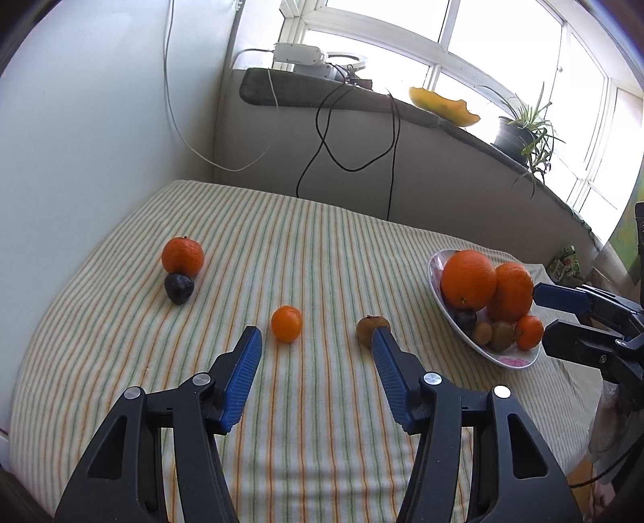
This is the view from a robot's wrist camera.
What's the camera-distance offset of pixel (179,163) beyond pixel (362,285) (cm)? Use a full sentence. In this image, pixel (179,163) is behind pixel (362,285) by roughly 9.7 centimetres.
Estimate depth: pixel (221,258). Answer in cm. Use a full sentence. Pixel (221,258) is at a depth of 22.4 centimetres.
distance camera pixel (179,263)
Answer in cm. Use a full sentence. The depth of pixel (179,263) is 17.9 centimetres.
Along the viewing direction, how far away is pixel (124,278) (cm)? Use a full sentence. The range from the camera to pixel (124,278) is 17.5 centimetres.
